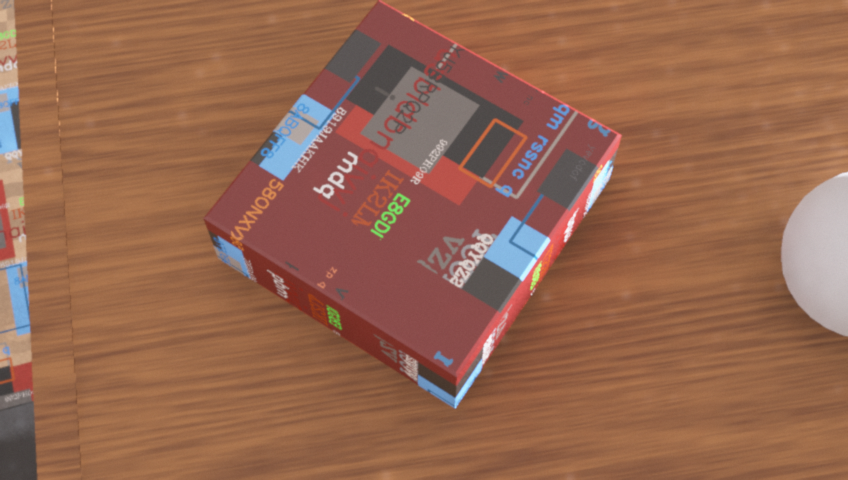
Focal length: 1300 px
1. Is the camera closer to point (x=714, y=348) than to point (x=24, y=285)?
Yes
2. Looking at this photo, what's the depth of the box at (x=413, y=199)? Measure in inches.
About 12.9 inches
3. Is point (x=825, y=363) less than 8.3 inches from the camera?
No
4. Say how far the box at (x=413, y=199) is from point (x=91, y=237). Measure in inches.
About 3.6 inches
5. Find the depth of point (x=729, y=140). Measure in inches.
About 14.4 inches
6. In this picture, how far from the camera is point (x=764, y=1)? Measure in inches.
About 15.2 inches
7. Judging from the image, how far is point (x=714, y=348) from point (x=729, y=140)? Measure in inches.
About 2.5 inches
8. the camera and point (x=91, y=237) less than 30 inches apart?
Yes
